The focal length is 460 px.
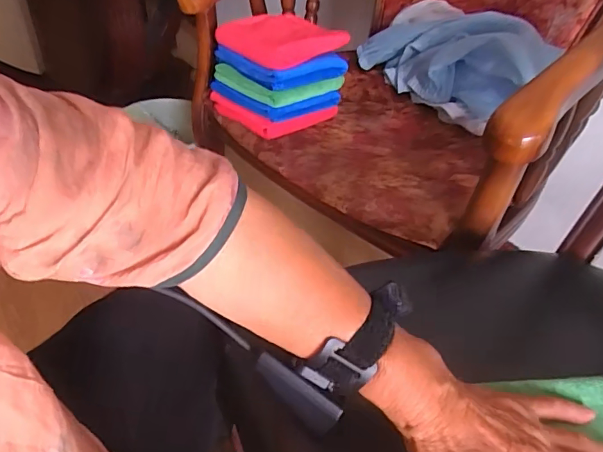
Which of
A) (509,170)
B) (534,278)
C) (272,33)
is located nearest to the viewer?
(509,170)

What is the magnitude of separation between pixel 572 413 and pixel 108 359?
17.73 inches

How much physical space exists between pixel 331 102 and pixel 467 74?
0.754 feet

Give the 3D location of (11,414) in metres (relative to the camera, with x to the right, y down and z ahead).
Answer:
(-0.141, 0.092, 0.206)

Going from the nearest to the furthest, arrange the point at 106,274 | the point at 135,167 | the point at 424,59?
1. the point at 135,167
2. the point at 106,274
3. the point at 424,59

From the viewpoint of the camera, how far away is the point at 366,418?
1.194 feet

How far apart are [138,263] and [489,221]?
451mm

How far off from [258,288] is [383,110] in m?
0.743

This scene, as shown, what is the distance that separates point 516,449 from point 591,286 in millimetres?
330

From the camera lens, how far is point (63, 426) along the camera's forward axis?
24.0 centimetres

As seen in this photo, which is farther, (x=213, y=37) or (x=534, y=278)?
(x=213, y=37)

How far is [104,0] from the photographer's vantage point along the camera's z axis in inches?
50.22

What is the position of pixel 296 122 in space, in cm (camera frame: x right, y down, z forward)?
(-1.4, -18.0, 82.3)

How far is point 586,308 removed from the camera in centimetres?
56.2

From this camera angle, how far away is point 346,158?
780 mm

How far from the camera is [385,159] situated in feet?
2.553

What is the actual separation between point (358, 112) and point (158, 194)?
2.420 feet

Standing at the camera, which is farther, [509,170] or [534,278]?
[534,278]

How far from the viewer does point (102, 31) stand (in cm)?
138.1

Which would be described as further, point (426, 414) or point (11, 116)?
point (426, 414)

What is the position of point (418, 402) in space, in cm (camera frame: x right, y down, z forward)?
(6.9, 10.8, 28.6)

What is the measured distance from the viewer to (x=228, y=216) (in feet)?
0.896

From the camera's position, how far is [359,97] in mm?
986
